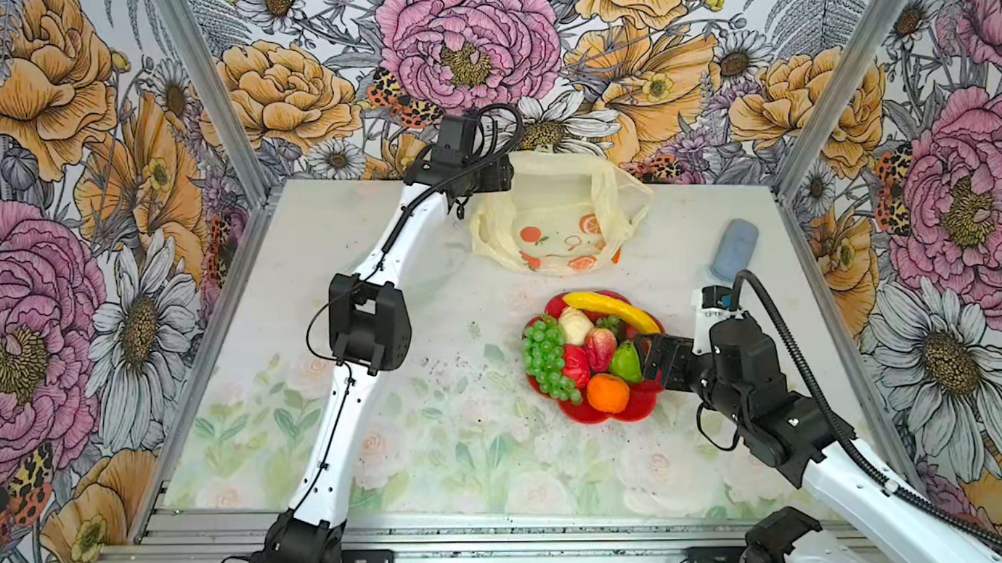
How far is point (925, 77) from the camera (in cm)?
87.3
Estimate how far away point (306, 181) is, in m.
1.259
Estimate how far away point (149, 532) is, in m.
0.817
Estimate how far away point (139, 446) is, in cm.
86.4
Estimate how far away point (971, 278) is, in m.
0.791
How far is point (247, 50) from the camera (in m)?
1.014
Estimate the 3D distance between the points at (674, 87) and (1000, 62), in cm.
48.0
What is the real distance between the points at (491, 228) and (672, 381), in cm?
47.7
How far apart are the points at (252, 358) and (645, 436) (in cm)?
68.6
